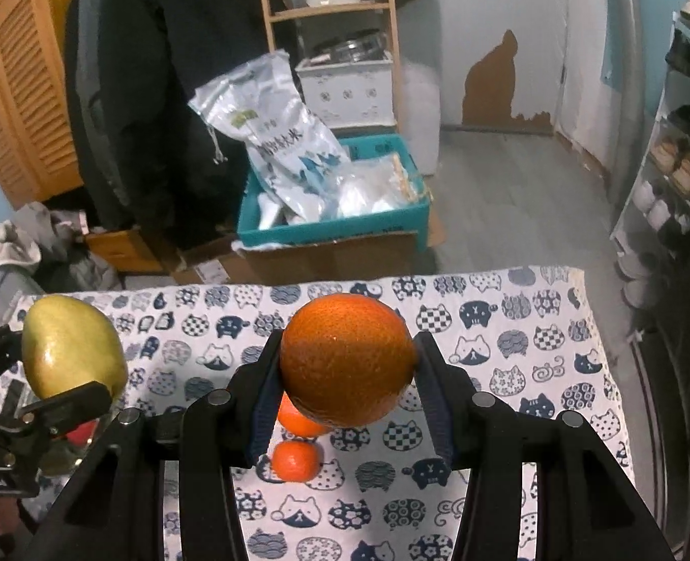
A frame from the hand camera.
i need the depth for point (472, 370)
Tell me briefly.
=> It's about 32.7 cm away.
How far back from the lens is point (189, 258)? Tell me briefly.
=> Maybe 87.8 cm.
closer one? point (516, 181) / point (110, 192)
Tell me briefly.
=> The closer one is point (110, 192).
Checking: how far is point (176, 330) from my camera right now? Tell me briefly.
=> Somewhere near 38.3 cm.
